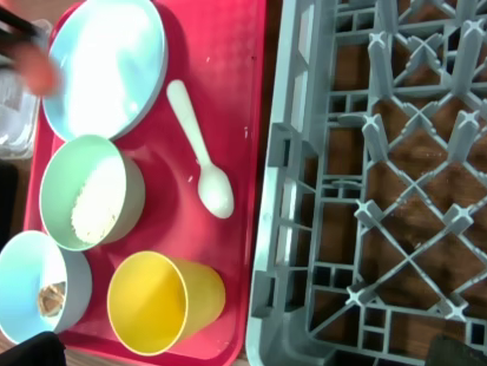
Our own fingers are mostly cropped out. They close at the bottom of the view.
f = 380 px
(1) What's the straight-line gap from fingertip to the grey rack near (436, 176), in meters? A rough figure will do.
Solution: 0.25
